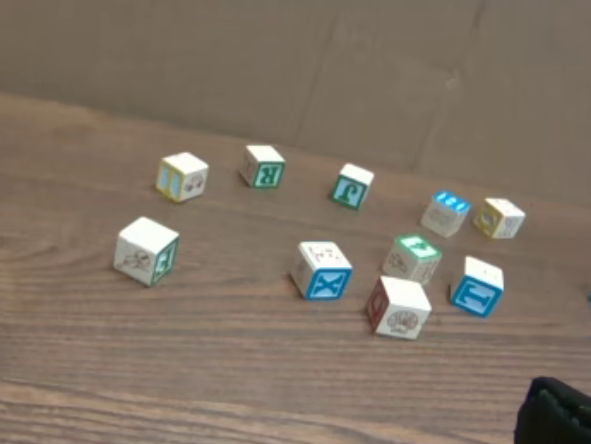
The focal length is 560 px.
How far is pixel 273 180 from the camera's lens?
532 millimetres

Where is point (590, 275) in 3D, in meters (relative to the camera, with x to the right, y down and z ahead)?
(0.284, 0.051, 0.581)

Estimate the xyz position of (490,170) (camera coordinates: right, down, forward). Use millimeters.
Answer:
(232, -62, 704)

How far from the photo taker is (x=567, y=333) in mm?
474

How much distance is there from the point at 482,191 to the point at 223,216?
361 mm

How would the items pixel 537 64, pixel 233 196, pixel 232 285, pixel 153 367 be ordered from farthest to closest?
pixel 537 64, pixel 233 196, pixel 232 285, pixel 153 367

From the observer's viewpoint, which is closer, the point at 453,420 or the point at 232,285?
the point at 453,420

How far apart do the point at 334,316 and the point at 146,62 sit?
34.8 centimetres

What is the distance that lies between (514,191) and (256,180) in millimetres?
365

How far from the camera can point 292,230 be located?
48.1 centimetres

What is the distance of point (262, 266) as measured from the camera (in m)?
0.423

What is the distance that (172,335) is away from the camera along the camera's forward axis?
333mm

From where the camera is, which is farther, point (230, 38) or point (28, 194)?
point (230, 38)

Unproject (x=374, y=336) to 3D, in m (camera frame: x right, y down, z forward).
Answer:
(0.052, 0.079, 0.394)

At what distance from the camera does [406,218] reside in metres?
0.567

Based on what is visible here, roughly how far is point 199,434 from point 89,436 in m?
0.055

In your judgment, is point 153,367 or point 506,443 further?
point 506,443

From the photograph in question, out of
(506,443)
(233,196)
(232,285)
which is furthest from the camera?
(233,196)

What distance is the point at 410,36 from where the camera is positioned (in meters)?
0.602

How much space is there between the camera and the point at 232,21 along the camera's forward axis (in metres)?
0.565

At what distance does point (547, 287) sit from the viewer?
1.749 feet

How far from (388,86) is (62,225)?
0.390 meters

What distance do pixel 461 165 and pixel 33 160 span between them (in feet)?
1.594
